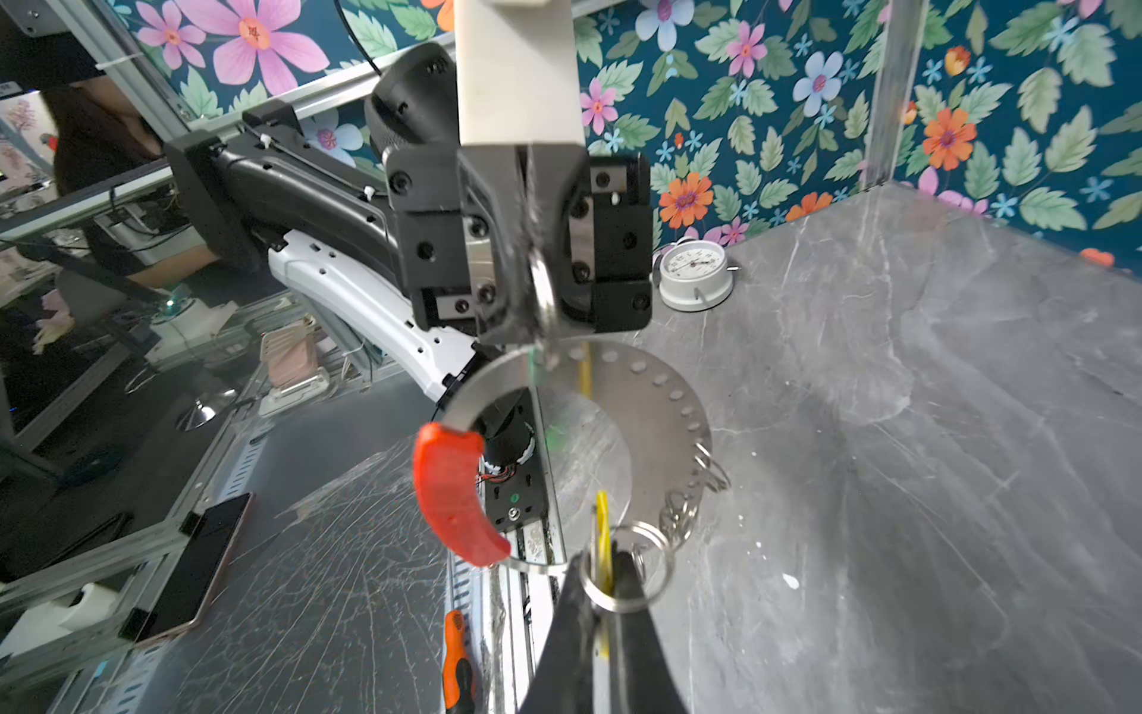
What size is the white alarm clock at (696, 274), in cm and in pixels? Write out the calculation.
Physical size ~ 11.5 cm
Edges: (696, 240), (696, 311)
Size in the image = 311 - 240 = 71 px
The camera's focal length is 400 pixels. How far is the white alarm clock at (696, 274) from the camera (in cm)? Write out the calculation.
Distance = focal length * physical size / size in the image = 400 * 11.5 / 71 = 64.8 cm
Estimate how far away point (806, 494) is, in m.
0.39
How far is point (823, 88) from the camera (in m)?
0.69
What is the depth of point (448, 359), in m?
0.40
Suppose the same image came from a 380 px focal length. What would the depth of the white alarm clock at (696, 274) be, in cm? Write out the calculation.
Distance = focal length * physical size / size in the image = 380 * 11.5 / 71 = 61.5 cm
